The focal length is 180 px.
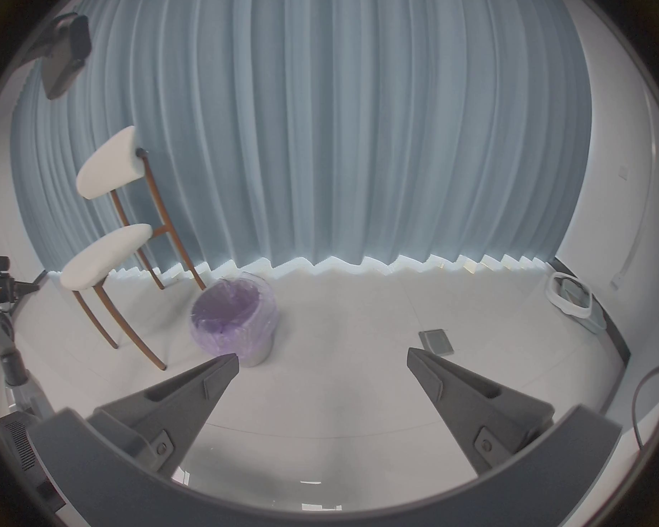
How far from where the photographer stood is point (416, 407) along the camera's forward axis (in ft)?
1.367

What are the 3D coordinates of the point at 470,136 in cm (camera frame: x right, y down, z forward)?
(56.9, -51.2, 54.7)

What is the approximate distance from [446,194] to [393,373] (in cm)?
74.7

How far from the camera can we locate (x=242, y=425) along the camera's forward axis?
1.258ft

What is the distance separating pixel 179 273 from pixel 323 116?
115.9 cm

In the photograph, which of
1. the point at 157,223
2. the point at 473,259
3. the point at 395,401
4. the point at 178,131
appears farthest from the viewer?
the point at 473,259

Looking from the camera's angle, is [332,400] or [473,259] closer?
[332,400]

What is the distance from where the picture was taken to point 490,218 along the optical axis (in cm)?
74.5

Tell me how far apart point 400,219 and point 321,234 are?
14.70 inches

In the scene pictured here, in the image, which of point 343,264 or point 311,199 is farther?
point 343,264

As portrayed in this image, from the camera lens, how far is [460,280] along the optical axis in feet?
2.666

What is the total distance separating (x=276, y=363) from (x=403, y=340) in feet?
1.481

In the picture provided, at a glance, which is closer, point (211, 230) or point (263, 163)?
point (263, 163)

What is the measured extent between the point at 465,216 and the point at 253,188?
100.1cm

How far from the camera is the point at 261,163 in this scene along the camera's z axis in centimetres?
64.8

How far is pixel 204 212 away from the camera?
0.782 meters

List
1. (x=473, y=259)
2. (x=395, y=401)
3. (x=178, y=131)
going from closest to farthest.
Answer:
(x=395, y=401), (x=178, y=131), (x=473, y=259)

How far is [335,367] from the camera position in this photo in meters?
0.547

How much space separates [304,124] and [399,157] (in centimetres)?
38.0

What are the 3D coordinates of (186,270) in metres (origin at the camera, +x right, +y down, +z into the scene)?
(-0.857, 0.038, 0.931)

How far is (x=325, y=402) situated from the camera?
45.3 centimetres

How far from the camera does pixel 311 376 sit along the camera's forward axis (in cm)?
52.5

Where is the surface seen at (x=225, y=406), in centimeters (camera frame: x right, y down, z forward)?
(-31.4, 43.4, 42.2)
